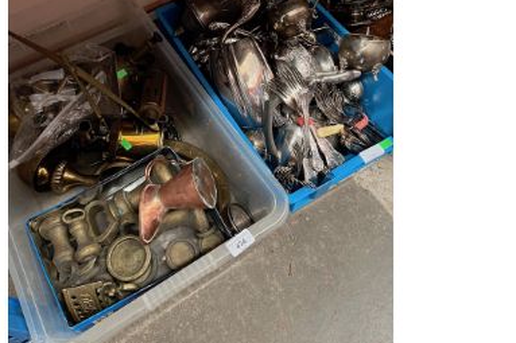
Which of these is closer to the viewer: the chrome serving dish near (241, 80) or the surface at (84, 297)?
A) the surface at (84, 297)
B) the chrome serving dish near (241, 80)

A

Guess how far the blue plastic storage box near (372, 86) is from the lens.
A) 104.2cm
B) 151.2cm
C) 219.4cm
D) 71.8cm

A

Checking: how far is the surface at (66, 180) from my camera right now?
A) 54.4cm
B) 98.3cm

B

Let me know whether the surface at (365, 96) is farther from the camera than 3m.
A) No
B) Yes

A

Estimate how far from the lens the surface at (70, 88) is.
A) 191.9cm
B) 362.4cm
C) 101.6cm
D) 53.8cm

C

